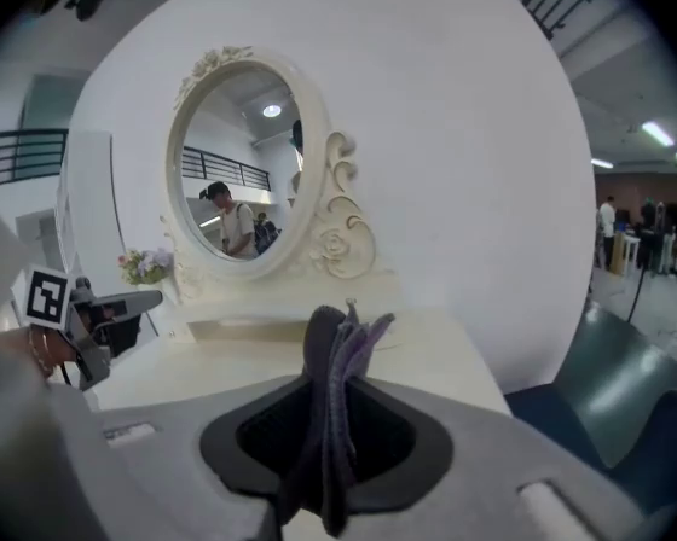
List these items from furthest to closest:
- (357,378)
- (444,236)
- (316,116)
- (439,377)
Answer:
(444,236) > (316,116) > (439,377) > (357,378)

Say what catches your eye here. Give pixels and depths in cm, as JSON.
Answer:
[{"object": "cloth", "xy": [336, 374], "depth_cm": 9.3}]

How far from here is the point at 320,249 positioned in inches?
15.59

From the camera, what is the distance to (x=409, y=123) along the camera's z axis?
30.4 centimetres

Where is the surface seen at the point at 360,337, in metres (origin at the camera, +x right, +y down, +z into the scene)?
(0.014, 0.041, 0.105)

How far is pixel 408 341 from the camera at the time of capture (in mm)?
319

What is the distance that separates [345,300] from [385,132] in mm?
369

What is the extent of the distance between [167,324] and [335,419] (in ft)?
2.007

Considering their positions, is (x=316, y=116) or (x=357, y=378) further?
(x=316, y=116)

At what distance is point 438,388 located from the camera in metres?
0.207

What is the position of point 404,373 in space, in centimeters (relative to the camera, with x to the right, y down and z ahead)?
(10.3, 15.8, 24.8)

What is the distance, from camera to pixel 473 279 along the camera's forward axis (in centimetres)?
38.2

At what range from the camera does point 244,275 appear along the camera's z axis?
0.444m

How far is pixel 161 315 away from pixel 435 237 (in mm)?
892

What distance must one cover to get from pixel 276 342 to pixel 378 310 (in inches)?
9.83

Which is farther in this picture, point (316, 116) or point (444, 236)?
point (444, 236)

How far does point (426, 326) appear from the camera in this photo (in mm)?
350

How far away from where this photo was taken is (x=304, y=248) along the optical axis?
0.407 metres
